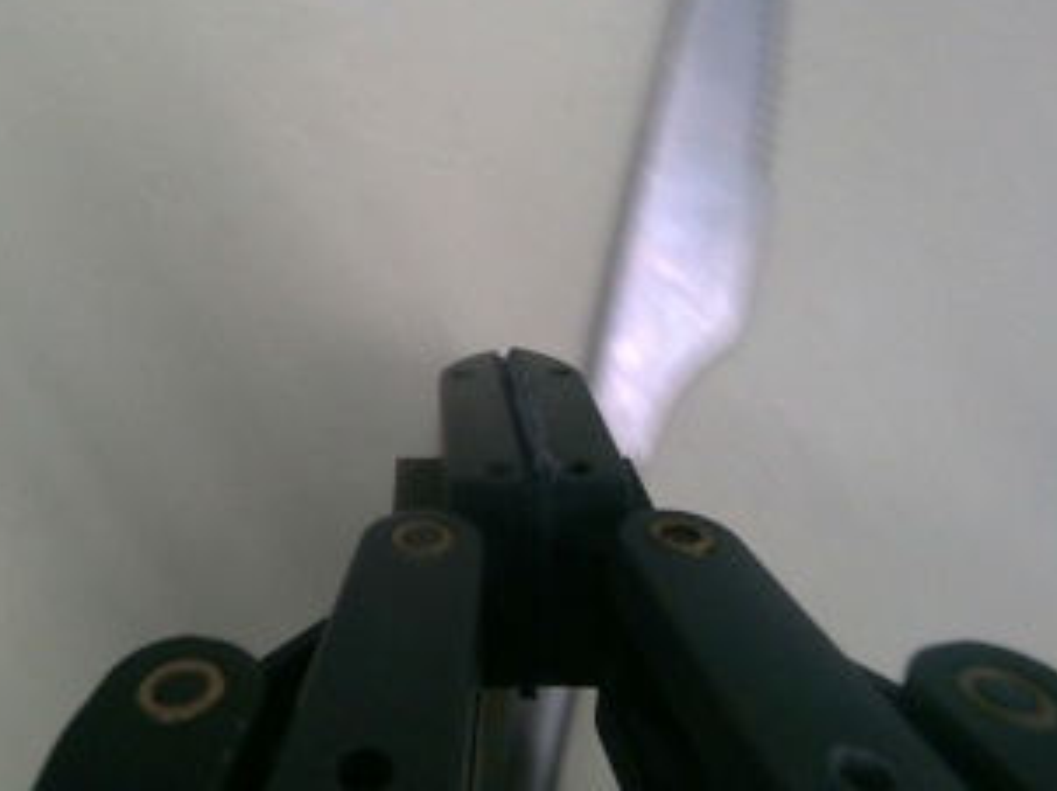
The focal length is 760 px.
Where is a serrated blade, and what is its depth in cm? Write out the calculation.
Position in the image: (691, 250)
Edges: (627, 186), (767, 220)
Apparent size = √((767 - 627)² + (220 - 186)²) = 144 px
Physical size ≈ 2.4 cm
Depth = focal length × physical size / apparent size = 760 × 2.4 / 144 = 12.7 cm
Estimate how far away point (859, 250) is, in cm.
12.7
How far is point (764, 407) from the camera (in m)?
0.13
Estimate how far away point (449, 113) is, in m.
0.14
